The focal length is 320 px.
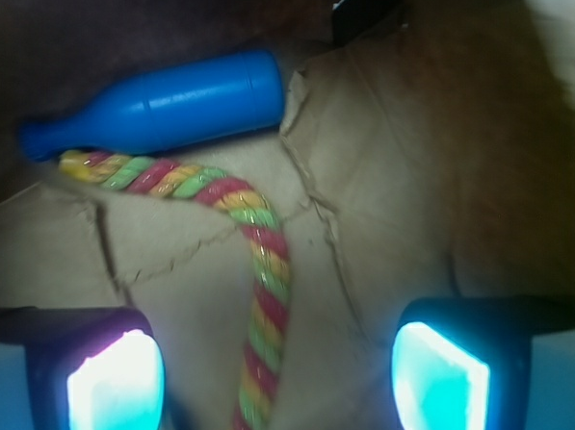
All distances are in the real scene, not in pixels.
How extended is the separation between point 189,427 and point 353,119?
170 mm

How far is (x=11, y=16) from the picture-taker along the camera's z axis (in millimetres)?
85

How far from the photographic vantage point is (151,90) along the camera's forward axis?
127mm

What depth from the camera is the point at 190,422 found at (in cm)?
14.1

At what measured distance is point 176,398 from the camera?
0.141 meters

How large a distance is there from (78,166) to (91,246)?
0.121 ft

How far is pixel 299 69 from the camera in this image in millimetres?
156

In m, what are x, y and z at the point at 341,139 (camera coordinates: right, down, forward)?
(0.028, -0.038, 0.164)

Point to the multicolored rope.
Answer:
[262,299]

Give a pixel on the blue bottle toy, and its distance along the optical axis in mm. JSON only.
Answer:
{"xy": [161, 103], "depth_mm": 127}

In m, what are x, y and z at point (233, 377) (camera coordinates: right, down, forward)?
(-0.025, 0.077, 0.147)

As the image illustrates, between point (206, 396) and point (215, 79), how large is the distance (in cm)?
14.3

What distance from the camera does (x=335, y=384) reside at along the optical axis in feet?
0.517

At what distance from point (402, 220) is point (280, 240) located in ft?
0.210

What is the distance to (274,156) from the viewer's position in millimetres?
163

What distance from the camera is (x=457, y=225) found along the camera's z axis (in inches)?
6.07
